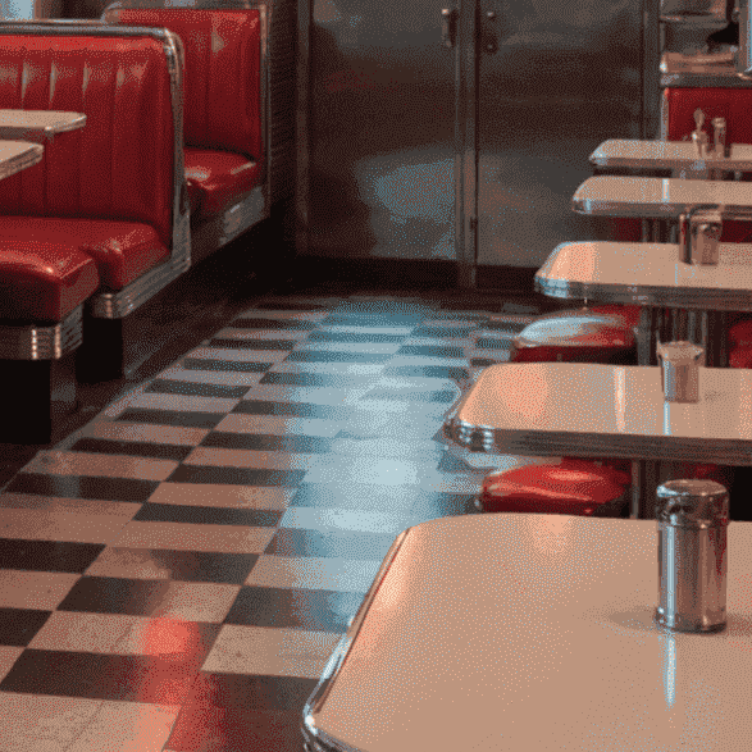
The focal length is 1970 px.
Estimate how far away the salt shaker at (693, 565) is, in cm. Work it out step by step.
Edge pixels: (692, 479), (692, 632)
Actual size ≈ 15.0 cm
Size in pixels = 632 - 479 = 153 px
Depth = focal length × actual size / size in pixels = 1970 × 15.0 / 153 = 193.1 cm
